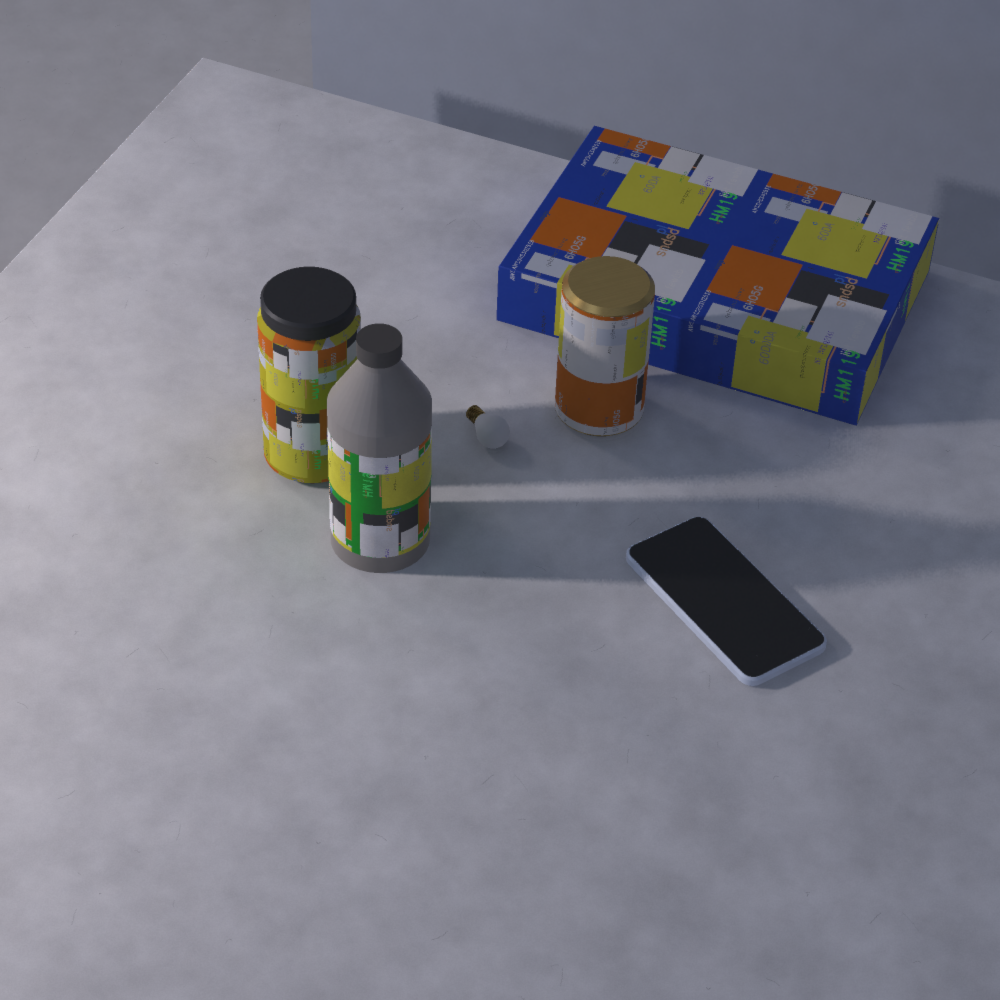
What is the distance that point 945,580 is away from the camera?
1.692m

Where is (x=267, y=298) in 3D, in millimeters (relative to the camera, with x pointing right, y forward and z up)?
(-158, 1655, 137)

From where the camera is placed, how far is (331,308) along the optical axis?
165.0 cm

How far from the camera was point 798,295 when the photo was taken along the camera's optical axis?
182.6 centimetres

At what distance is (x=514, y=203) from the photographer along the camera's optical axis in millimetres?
1985

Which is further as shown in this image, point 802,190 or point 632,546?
point 802,190

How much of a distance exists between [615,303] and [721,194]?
0.248 meters

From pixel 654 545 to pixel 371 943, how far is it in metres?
0.380

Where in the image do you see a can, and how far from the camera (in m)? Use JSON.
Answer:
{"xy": [604, 345], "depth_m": 1.721}

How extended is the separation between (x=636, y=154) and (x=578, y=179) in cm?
5.9

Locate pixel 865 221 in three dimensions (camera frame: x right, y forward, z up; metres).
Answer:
(0.284, 1.893, 0.216)

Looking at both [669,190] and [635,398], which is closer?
[635,398]

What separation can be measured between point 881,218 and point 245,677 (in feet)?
2.104

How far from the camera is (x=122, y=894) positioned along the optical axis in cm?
148.0

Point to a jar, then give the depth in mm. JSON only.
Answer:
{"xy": [303, 365], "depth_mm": 1657}

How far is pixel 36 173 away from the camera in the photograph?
3.241 meters

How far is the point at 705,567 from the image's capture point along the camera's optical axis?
168.2 cm

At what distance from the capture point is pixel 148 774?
154.7 centimetres

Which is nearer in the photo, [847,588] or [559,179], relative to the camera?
[847,588]
